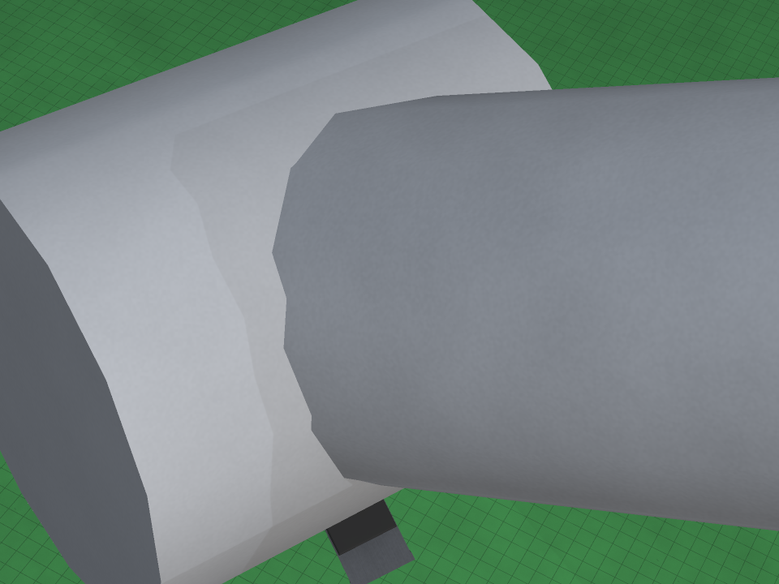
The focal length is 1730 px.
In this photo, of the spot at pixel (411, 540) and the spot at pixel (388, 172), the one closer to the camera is the spot at pixel (388, 172).
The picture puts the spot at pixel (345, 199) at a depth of 11.2 inches.
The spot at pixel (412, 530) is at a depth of 60.0 inches.
